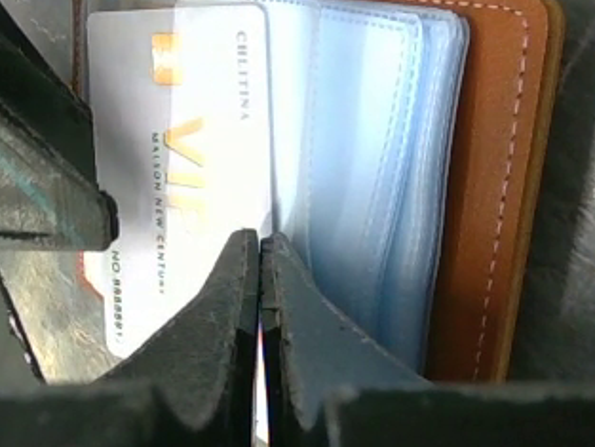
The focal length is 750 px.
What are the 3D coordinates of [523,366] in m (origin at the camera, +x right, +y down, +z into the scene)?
(0.035, 0.022, 0.119)

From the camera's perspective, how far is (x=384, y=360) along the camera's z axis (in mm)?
87

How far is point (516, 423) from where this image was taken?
0.113 ft

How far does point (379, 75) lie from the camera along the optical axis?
0.122m

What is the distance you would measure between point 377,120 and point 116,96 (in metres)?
0.073

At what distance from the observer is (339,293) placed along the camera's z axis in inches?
5.39

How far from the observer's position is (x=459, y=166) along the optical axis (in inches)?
4.52

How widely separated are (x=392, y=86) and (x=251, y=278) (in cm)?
3.8

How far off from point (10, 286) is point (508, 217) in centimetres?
25.2

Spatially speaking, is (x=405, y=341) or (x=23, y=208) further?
(x=23, y=208)

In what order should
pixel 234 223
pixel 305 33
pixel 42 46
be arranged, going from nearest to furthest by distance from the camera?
1. pixel 305 33
2. pixel 234 223
3. pixel 42 46

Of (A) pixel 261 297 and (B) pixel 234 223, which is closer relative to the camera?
(A) pixel 261 297

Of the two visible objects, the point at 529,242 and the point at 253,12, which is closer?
the point at 529,242

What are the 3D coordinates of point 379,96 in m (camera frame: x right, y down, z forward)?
(0.014, -0.021, 0.123)

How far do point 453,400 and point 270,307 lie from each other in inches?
2.80

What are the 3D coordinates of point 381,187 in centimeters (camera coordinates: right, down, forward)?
(1.4, -0.6, 12.5)

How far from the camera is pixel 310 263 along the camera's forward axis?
0.469 ft

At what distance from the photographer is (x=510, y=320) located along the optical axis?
0.115 m

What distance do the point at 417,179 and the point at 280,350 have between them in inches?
1.64

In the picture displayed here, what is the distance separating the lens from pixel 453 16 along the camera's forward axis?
0.355ft

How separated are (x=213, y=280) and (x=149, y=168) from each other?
6.0 cm

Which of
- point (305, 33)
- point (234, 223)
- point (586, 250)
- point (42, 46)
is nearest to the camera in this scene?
point (586, 250)

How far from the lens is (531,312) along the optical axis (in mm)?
117
